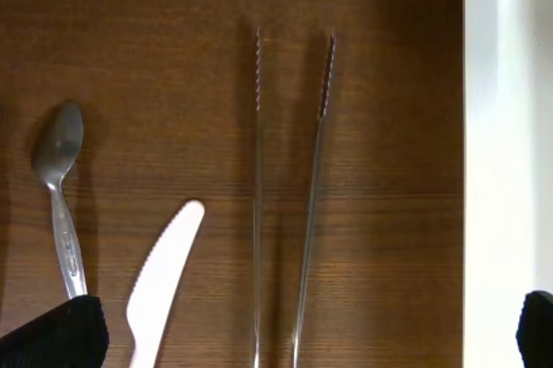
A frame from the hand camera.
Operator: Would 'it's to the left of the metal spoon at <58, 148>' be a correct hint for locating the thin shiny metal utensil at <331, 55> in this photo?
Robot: no
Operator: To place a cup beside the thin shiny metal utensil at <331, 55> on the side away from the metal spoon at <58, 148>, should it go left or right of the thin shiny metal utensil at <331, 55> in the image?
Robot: right
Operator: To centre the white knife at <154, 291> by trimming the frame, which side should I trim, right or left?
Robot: right
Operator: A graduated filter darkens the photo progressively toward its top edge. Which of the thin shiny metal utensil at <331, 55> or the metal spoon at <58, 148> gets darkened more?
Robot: the thin shiny metal utensil
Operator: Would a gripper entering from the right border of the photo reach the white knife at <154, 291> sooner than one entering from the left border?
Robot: no
